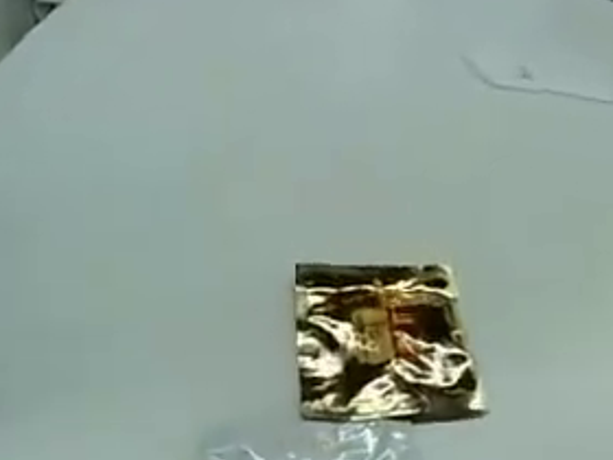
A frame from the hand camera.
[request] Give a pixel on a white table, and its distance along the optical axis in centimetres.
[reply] (287, 121), 27 cm
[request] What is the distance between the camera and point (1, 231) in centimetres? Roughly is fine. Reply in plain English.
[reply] About 21 cm.
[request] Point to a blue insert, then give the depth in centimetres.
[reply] I can't tell, because I don't see any blue insert.
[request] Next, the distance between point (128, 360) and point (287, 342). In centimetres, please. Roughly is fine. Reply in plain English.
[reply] Around 6 cm, point to point.
